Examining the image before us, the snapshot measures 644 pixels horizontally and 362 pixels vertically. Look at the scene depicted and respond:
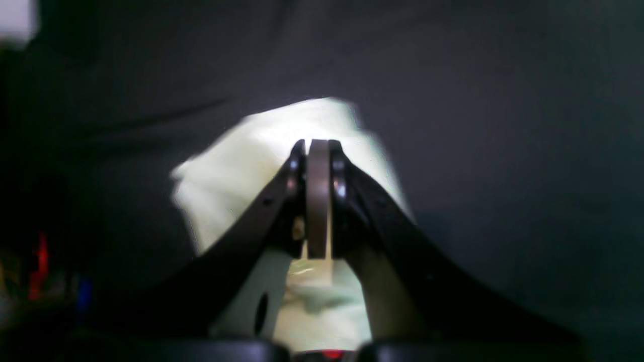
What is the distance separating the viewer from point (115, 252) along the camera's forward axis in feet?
1.268

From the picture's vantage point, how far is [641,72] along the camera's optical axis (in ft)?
0.543

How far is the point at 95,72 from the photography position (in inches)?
13.65

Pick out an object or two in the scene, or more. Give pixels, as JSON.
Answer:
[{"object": "T-shirt", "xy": [242, 166]}]

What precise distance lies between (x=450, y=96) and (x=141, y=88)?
1.087ft

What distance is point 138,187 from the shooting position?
1.139ft

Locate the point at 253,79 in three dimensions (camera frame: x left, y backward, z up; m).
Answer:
(0.066, -0.265, 0.098)

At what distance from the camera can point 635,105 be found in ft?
0.554

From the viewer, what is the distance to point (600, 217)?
0.182 metres

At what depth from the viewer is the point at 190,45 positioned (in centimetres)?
28.7

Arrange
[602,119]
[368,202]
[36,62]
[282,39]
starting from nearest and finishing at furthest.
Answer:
[368,202] → [602,119] → [282,39] → [36,62]

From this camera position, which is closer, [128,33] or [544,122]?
[544,122]

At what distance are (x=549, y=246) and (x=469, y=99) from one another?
11.9 centimetres

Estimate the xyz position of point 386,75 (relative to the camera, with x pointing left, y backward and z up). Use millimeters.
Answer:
(-51, -220, 85)

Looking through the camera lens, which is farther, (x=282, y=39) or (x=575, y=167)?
(x=282, y=39)

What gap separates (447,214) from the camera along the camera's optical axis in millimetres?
216

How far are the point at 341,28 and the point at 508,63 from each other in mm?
128

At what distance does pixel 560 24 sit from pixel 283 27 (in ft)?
0.675
